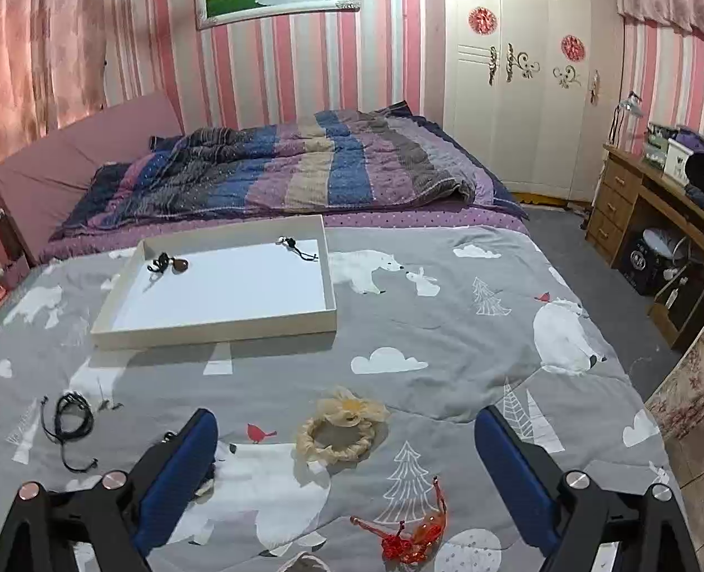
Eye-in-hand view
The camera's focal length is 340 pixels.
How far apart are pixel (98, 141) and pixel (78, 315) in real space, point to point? approximately 1.928 m
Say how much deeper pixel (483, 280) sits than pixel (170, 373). approximately 0.125 m
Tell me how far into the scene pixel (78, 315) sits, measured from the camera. approximately 0.427 m
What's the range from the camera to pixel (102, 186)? approximately 1.448 m
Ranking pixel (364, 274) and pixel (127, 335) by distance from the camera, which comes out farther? pixel (364, 274)
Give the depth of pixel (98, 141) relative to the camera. approximately 1.602 m
